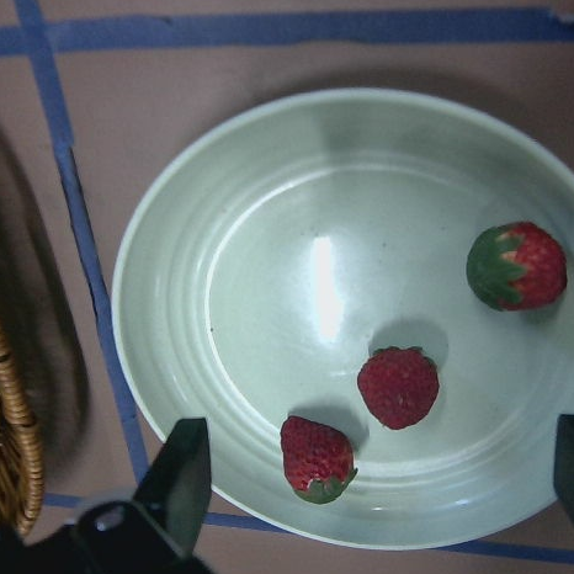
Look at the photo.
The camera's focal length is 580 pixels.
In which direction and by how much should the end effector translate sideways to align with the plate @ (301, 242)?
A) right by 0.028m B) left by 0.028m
B
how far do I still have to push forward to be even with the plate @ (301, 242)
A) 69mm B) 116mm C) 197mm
A
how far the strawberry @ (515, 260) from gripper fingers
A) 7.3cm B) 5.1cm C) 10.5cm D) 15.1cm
A
